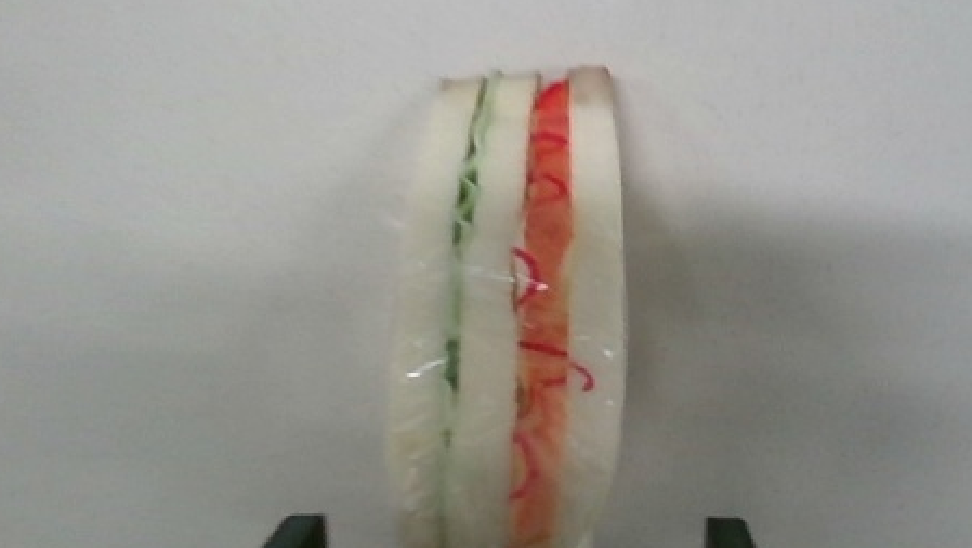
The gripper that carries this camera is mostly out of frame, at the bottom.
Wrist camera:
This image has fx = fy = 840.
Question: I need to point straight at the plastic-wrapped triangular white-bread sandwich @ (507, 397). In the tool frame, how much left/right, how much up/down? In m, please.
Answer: 0.003 meters left / 0.026 meters up

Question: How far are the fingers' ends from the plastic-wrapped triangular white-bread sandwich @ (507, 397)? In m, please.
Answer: 0.029 meters

